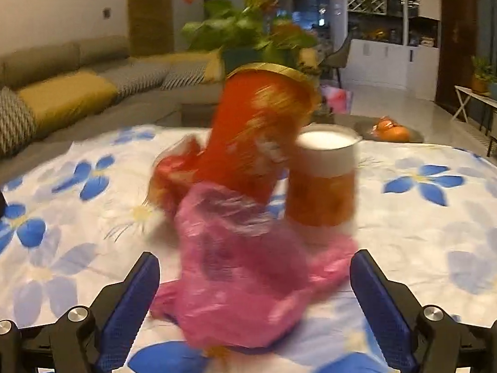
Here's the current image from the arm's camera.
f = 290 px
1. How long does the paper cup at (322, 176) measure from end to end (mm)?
96 mm.
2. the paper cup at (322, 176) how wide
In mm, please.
51 mm.
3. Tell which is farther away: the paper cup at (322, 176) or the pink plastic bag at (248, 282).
The paper cup.
